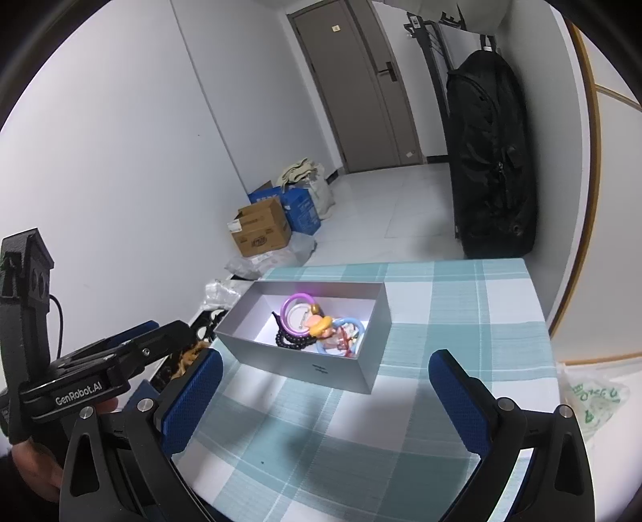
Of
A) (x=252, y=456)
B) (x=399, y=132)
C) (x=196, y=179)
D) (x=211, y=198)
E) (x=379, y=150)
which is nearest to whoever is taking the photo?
(x=252, y=456)

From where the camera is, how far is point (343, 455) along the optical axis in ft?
0.568

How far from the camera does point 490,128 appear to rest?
0.892ft

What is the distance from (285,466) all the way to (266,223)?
1100 mm

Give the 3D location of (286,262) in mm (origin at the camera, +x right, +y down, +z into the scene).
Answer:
(-193, -75, 1179)

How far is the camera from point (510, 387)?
0.531 feet

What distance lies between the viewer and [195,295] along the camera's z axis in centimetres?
108.0

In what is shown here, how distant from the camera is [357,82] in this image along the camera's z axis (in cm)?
180.4

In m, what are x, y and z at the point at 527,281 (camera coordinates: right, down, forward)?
(0.258, 0.004, 0.242)

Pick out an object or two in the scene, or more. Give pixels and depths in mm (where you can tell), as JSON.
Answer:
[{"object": "small doll charm", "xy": [322, 326], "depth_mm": 265}, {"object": "plastic bag", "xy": [594, 398]}, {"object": "light blue bangle", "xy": [356, 324]}, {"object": "purple bangle", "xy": [289, 301]}, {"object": "black bead bracelet", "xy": [289, 340]}, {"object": "silver-grey open box", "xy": [352, 373], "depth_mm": 198}]

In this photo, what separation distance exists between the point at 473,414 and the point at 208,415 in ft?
0.940

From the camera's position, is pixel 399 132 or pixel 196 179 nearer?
pixel 196 179

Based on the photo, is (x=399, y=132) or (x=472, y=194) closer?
(x=472, y=194)

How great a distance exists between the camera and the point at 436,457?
14.5cm

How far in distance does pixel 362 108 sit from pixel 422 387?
8.210ft

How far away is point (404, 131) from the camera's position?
6.545 ft

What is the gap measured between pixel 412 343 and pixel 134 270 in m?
1.044

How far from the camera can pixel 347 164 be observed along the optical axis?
244.9 cm
